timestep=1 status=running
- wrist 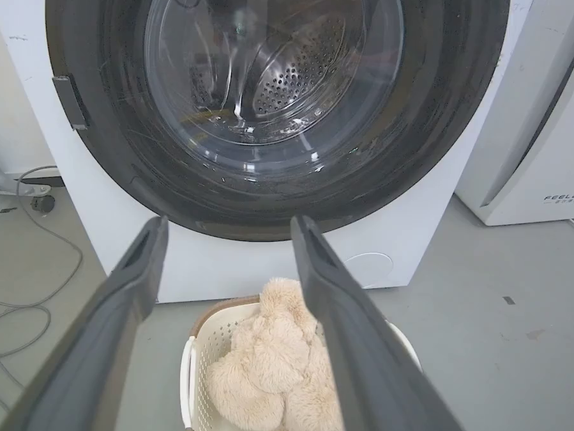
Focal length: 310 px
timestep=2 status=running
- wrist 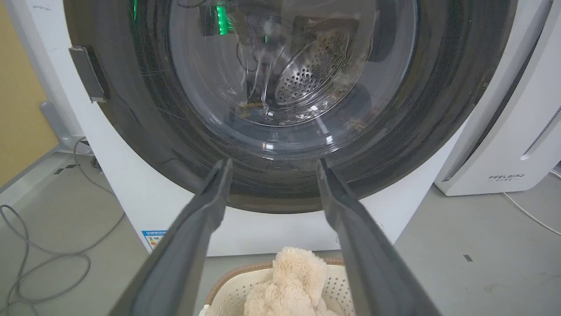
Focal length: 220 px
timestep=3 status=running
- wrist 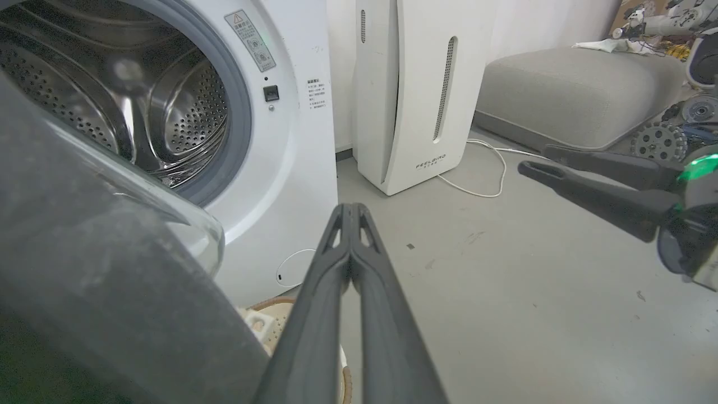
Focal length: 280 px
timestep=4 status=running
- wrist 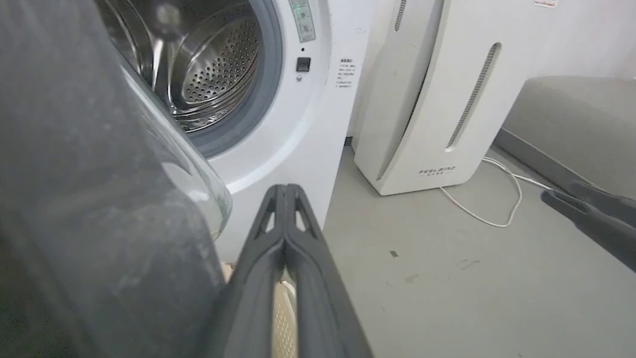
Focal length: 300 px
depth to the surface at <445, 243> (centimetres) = 88
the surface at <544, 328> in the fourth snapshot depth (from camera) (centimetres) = 70
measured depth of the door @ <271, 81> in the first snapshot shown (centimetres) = 43
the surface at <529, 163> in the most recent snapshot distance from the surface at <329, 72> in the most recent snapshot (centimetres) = 111
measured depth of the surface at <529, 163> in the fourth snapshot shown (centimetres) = 121
